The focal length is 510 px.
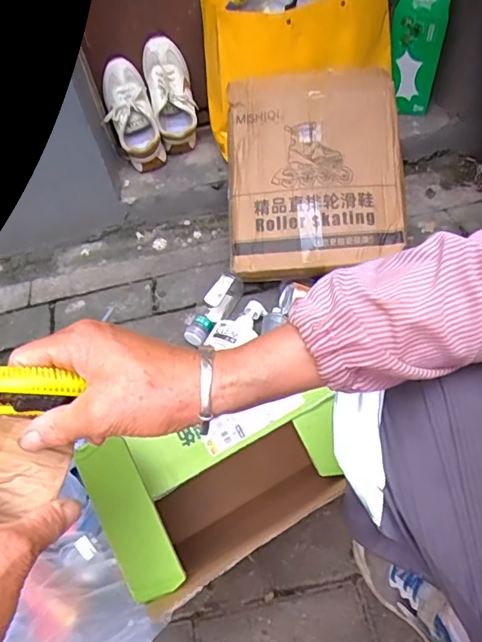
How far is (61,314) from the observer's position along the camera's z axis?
43.78 inches

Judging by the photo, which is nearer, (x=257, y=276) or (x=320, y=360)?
(x=320, y=360)

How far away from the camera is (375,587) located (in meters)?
0.665

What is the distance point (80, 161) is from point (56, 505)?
94.0 centimetres

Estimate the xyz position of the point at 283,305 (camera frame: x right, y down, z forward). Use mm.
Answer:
(81, -30, 953)

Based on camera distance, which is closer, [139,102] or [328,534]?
[328,534]

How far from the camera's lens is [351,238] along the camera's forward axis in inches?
37.87

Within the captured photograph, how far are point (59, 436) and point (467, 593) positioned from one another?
0.307 m

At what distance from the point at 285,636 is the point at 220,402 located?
52.1 cm

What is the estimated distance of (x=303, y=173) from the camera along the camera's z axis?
0.973 m

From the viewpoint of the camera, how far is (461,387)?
1.128 feet

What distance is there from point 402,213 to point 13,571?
90.8cm

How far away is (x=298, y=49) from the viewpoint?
3.284ft

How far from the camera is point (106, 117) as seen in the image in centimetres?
116.5

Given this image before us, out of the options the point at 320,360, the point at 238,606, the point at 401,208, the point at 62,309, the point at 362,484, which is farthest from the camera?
the point at 62,309

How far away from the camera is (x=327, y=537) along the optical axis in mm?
733

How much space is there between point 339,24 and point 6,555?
3.420ft

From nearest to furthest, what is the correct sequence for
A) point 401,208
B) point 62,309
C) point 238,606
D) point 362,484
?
1. point 362,484
2. point 238,606
3. point 401,208
4. point 62,309

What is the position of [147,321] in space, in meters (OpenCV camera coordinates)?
(-0.194, 0.002, 1.056)

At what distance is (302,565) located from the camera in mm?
720

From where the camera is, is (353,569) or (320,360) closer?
(320,360)

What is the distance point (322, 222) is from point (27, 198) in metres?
0.670

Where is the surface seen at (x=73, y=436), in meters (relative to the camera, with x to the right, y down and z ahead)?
(-0.100, 0.069, 0.303)
